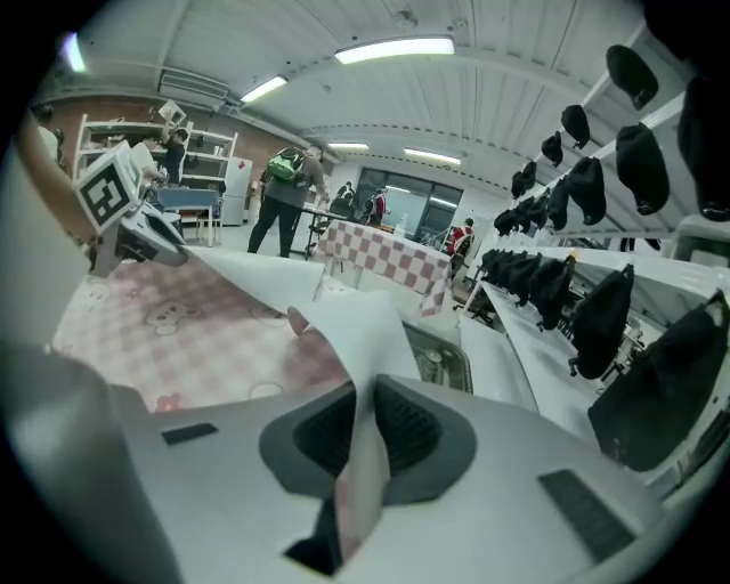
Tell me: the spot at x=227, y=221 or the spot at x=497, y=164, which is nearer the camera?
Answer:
the spot at x=497, y=164
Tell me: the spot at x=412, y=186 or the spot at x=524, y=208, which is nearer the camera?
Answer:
the spot at x=524, y=208
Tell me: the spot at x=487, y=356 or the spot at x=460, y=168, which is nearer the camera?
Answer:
the spot at x=487, y=356
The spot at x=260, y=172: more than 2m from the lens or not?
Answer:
yes
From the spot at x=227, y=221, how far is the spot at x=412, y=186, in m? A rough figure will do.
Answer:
about 4.7m
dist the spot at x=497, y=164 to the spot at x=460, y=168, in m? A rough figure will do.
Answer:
about 1.1m
